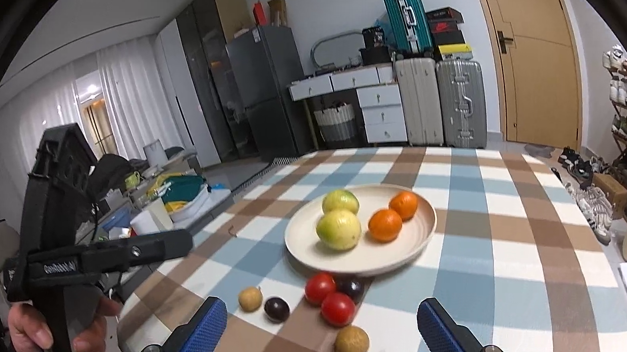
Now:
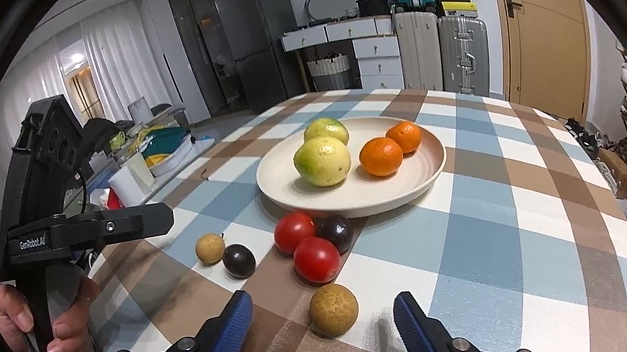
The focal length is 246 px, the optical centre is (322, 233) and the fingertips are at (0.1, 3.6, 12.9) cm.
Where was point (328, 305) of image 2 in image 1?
[349, 339]
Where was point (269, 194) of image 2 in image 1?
[297, 257]
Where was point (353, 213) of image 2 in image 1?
[364, 273]
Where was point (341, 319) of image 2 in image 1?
[358, 348]
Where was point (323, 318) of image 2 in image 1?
[345, 348]
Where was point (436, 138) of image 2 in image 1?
[430, 205]
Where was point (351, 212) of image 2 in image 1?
[363, 273]
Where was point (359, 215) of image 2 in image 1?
[369, 275]
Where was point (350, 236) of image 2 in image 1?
[362, 291]
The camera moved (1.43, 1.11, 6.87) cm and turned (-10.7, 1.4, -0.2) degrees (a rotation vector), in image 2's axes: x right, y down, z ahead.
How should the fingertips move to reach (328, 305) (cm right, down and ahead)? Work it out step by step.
Match in image 1: (349, 339)
Lens distortion: too large to triangulate
Depth ≈ 14.2 cm
Right of the camera ≈ 0.4 cm
Down from the camera ≈ 4.3 cm
From the fingertips = (right, down, depth) − fingertips = (0.4, 4.3, 14.2) − (0.1, 3.6, 12.9) = (0.3, 0.7, 1.3) cm
If I closed now, would that point be between the fingertips? maybe
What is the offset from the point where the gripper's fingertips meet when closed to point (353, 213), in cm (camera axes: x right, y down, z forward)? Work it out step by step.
Match in image 1: (364, 273)
Lens distortion: too large to triangulate
Depth ≈ 19.8 cm
Right of the camera = (x − centre x) × depth ÷ focal length = (353 − 322) × 19.8 ÷ 246 = 2.5 cm
Down from the camera = (y − centre y) × depth ÷ focal length = (213 − 233) × 19.8 ÷ 246 = -1.6 cm
From the fingertips = (right, down, depth) − fingertips = (2.5, -1.6, 19.8) − (0.1, 3.6, 12.9) = (2.4, -5.2, 6.9) cm
If I closed now, would that point be between the fingertips? no
